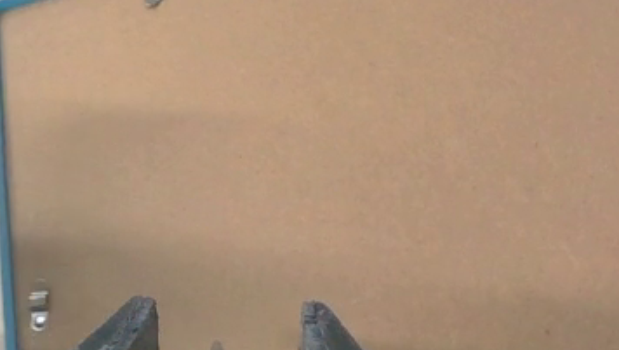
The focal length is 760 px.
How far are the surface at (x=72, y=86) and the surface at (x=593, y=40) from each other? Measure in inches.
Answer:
around 10.1 in
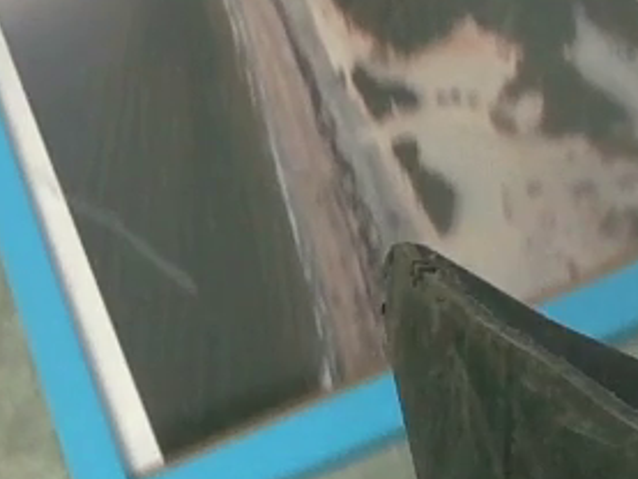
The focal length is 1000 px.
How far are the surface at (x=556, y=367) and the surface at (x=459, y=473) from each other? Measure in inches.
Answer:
around 1.1 in
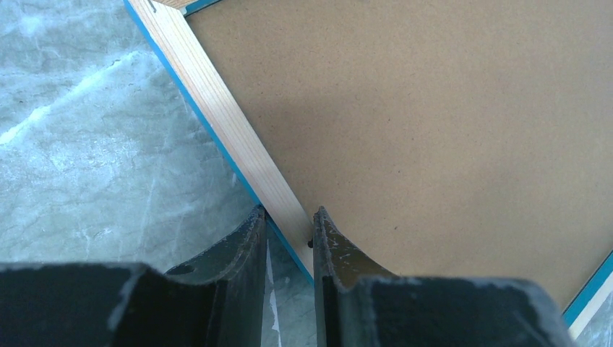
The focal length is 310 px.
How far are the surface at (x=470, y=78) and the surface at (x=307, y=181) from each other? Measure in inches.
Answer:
around 4.9 in
